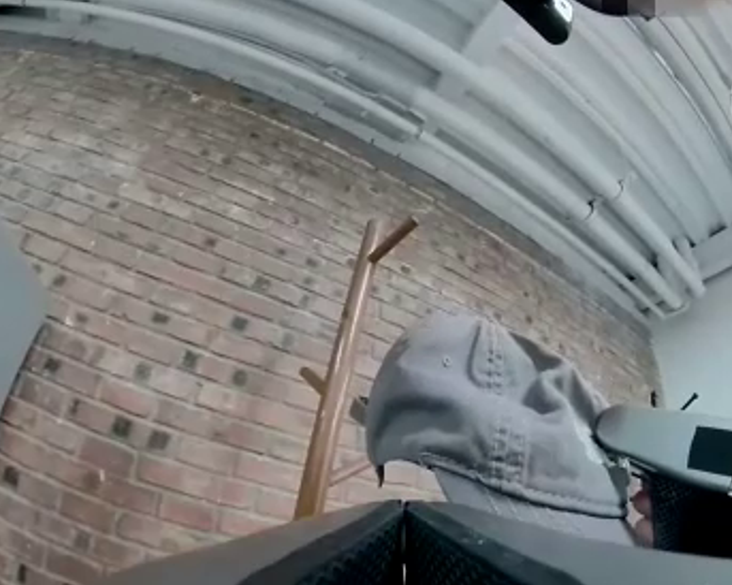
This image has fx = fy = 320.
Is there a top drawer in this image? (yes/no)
No.
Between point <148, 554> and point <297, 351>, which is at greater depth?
Point <297, 351>.
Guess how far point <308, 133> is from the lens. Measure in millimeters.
Approximately 1162 mm.
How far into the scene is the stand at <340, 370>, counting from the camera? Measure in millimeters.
Approximately 397 mm.
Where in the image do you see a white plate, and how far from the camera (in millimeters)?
No white plate in this image.
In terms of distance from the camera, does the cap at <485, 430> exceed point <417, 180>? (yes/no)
No.
